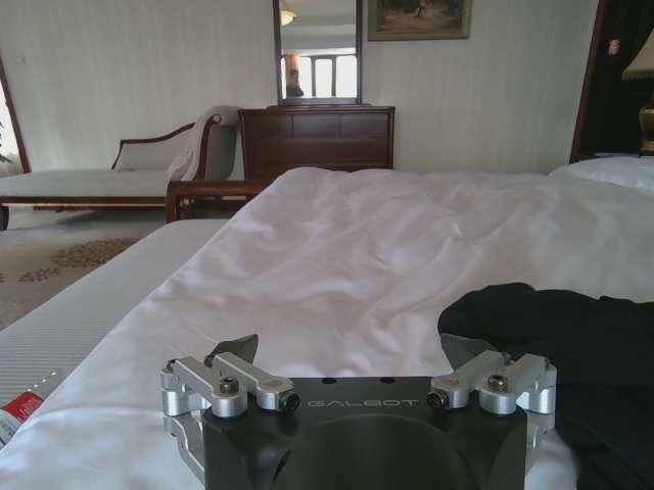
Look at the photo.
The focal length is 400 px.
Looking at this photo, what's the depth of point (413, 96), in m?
I'd estimate 3.30 m.
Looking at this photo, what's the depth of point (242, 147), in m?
I'd estimate 3.03 m.
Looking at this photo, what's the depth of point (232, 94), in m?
I'd estimate 3.35 m.
